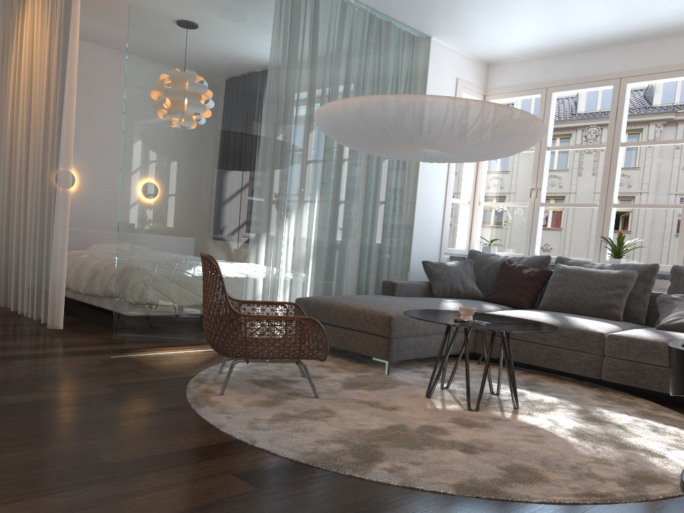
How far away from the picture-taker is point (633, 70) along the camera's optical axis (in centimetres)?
541

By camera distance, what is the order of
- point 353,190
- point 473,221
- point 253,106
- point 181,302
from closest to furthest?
1. point 181,302
2. point 253,106
3. point 353,190
4. point 473,221

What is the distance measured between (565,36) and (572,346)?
115 inches

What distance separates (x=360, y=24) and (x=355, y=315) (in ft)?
8.19

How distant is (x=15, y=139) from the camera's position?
5218 mm

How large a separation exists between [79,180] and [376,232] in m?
3.56

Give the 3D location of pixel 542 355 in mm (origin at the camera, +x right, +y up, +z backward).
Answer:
(1385, -683, -4227)

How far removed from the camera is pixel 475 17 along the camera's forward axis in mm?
5264

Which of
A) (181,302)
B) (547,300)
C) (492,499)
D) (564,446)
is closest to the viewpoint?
(492,499)

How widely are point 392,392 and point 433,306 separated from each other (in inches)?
45.5

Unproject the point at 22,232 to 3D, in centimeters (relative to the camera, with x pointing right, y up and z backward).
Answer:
(-255, 19, -496)

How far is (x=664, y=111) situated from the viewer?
186 ft

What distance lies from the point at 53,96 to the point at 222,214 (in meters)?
1.55

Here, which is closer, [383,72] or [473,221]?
[383,72]

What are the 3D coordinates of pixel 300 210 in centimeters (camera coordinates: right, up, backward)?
(-33, 35, -485)

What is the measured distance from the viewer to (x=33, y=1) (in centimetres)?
498

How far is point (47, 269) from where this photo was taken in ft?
15.1

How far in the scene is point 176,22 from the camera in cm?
402

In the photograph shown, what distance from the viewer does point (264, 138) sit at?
15.0 ft

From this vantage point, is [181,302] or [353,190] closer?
[181,302]

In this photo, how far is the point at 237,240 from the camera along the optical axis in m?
4.46

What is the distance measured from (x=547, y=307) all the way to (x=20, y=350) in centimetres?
379

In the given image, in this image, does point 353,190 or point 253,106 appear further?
point 353,190
